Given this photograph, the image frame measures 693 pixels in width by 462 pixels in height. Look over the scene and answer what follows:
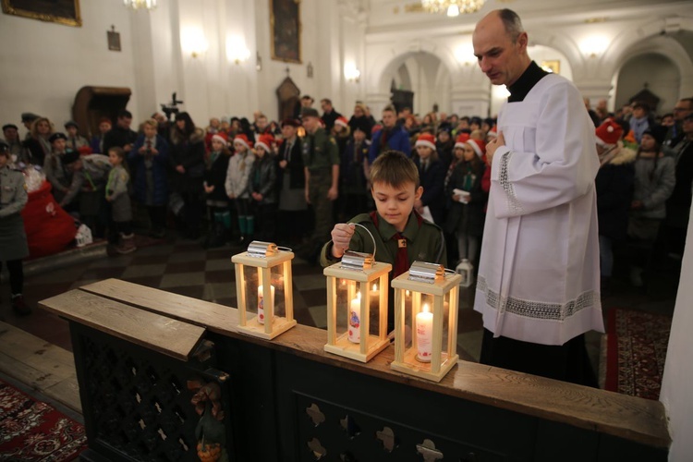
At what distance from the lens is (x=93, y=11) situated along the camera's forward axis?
817 cm

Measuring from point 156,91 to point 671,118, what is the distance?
9.83 meters

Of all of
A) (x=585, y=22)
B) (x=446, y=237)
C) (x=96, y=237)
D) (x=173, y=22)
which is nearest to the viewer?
(x=446, y=237)

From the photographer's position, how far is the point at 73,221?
5.73 m

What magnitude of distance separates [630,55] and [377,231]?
17.7 metres

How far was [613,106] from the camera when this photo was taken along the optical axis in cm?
1880

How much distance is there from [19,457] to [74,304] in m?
0.90

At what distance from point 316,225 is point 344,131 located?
232cm

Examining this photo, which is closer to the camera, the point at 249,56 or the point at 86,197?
the point at 86,197

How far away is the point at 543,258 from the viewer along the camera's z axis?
5.98 ft

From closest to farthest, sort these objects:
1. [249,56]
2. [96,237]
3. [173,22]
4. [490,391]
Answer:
1. [490,391]
2. [96,237]
3. [173,22]
4. [249,56]

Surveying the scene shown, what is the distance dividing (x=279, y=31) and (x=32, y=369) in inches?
441

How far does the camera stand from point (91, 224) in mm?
6434

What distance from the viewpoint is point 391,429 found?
146 centimetres

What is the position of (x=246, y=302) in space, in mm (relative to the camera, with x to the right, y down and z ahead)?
(-372, 266, 1735)

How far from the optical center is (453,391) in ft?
4.23

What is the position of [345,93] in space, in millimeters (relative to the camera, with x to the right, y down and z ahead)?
(-45, -4459, 15195)

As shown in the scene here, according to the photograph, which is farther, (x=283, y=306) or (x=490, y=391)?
(x=283, y=306)

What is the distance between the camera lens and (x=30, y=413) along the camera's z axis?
8.82 feet

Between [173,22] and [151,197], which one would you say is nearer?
[151,197]

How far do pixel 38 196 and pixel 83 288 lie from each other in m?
3.53

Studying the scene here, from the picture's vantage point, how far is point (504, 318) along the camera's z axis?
1921 millimetres

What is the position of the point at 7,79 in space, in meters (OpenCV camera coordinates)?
(-5.20, -2.34, 7.18)
